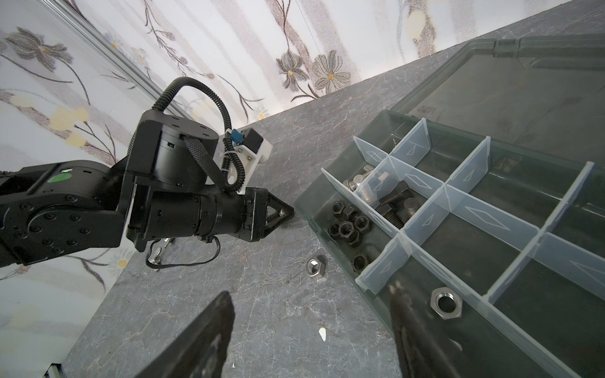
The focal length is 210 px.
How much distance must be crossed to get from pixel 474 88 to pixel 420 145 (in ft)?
0.450

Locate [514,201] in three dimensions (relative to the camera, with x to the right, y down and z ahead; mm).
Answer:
(204, 19, 214)

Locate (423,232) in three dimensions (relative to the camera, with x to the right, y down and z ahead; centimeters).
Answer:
(11.9, 5.1, 22.5)

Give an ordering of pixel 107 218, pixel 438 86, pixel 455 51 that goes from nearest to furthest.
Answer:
1. pixel 107 218
2. pixel 438 86
3. pixel 455 51

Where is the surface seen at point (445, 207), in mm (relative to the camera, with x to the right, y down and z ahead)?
(142, 26, 226)

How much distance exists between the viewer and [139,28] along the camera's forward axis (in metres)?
0.598

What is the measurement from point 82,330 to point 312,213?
74.0 cm

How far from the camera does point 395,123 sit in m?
0.326

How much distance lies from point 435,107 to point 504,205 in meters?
0.174

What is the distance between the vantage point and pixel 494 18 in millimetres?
379

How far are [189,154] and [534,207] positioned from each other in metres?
0.337

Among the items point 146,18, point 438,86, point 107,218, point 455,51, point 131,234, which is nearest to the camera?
point 107,218

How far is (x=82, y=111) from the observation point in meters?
0.614

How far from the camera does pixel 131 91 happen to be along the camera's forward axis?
27.93 inches

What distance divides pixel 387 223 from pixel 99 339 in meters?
0.689

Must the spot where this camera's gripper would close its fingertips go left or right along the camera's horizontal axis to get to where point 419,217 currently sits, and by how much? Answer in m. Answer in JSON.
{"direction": "right", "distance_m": 0.107}

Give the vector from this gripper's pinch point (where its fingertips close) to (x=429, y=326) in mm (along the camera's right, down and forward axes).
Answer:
(43, -2, -19)

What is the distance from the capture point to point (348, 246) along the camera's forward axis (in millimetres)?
284

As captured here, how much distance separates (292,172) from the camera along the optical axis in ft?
1.468

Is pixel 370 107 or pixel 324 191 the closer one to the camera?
pixel 324 191

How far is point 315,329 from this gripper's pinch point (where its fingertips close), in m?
0.193

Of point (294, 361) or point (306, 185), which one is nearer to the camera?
point (294, 361)

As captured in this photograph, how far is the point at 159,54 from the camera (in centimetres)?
65.0

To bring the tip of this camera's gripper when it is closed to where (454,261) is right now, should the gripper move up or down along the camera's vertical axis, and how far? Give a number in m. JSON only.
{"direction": "down", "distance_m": 0.025}

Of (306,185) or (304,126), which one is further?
(304,126)

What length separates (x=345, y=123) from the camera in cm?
44.6

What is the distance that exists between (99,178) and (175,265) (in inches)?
13.57
